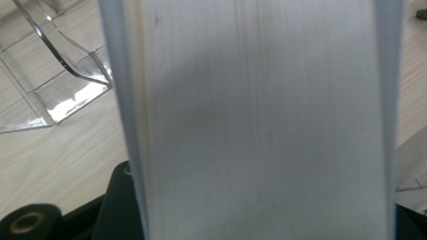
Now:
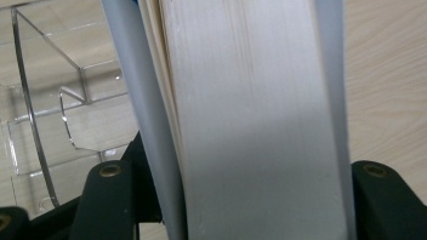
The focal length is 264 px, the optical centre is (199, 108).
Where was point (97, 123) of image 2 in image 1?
[76, 28]
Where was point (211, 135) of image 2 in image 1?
out of view
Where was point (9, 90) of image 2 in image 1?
out of view
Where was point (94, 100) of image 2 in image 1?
[65, 8]
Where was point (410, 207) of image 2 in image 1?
on the gripper
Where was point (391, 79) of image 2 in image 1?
out of view
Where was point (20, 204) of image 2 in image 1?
[36, 115]
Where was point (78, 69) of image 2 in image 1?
out of view
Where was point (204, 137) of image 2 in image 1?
out of view
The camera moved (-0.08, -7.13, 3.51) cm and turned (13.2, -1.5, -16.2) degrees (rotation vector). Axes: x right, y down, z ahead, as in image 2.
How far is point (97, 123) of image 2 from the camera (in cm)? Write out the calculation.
Same point in image 1: (76, 28)
Lens distortion: small
Without the rotation = (76, 28) rotated by (-13.2, 1.5, 16.2) degrees = (108, 63)
Parallax in y = 63 - 123 = -60 px
Pixels from centre = 63 - 108 = -45 px
Depth = (focal length · move down - pixels from centre · move ahead) / parallax = (264 · (-7.13) - (-45) · 3.51) / (-60) = (-1882.32 - (-157.95)) / (-60) = -1724.37 / (-60) = 28.7 cm
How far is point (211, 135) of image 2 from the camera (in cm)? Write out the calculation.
Same point in image 1: out of view, so can't triangulate
Depth ≈ 6.6 cm
